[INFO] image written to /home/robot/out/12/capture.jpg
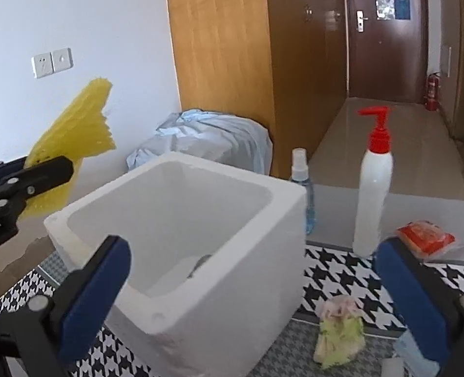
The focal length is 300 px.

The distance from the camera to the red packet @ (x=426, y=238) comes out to 345 millimetres.
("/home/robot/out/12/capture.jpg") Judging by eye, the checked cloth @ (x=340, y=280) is 349 millimetres from the camera.
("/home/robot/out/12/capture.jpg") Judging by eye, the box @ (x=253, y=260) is 200 millimetres from the camera.
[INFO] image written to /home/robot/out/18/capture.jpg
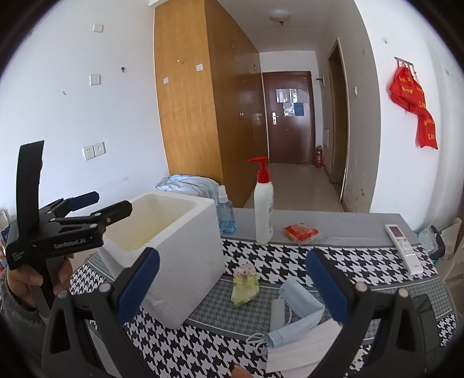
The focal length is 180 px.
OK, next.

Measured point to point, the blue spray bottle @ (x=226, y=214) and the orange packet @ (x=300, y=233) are 188 millimetres apart.
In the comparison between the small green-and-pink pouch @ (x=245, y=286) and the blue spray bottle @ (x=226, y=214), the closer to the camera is the small green-and-pink pouch.
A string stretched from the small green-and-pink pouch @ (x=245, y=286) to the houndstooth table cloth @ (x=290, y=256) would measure 139 millimetres.
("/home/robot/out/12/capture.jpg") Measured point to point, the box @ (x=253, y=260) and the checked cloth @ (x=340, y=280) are 204 millimetres apart.
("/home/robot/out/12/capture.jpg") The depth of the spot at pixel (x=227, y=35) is 1341 millimetres.
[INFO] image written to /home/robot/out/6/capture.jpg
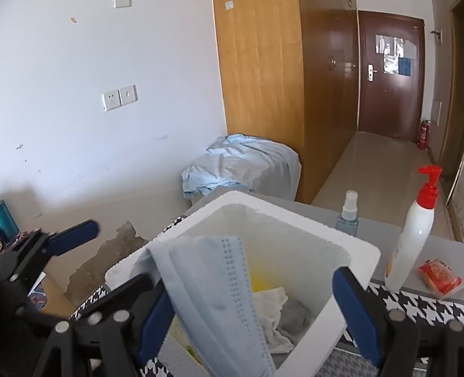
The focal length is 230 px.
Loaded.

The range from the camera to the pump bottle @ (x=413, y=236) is 218 millimetres.
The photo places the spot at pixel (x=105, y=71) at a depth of 844 millimetres.
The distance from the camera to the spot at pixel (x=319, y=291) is 209 millimetres.
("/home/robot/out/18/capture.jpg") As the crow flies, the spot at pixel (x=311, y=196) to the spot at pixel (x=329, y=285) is 2375 millimetres.
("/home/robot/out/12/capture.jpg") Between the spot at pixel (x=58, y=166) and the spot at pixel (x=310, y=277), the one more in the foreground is the spot at pixel (x=58, y=166).
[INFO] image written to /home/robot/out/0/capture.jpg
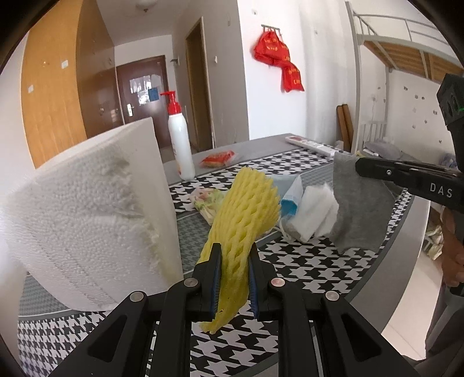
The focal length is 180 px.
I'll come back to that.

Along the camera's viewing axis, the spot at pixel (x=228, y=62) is 1244 millimetres out.
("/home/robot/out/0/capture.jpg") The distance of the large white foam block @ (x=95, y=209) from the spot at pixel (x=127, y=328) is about 72 millimetres.
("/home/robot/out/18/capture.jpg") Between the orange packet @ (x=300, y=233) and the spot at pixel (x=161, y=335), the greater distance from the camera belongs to the orange packet @ (x=300, y=233).
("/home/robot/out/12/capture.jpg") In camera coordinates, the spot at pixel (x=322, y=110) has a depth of 2352 millimetres.
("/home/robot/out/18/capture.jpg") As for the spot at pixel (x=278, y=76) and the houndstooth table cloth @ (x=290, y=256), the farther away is the spot at pixel (x=278, y=76).
